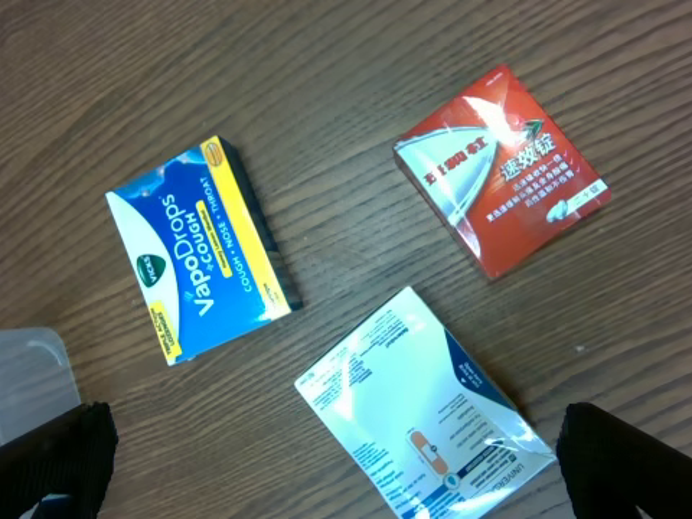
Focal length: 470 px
the box seen at (x=198, y=240), width
Answer:
8.1 centimeters
camera to the box seen at (x=198, y=240) distance pls
Answer:
26.8 centimeters
